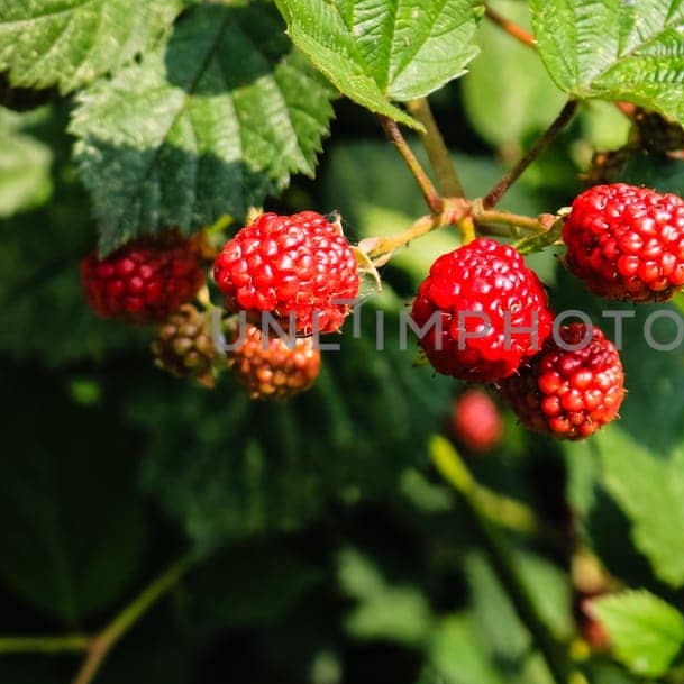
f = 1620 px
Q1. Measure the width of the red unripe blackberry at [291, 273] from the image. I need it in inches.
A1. 0.6

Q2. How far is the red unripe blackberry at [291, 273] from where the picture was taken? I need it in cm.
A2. 16.9

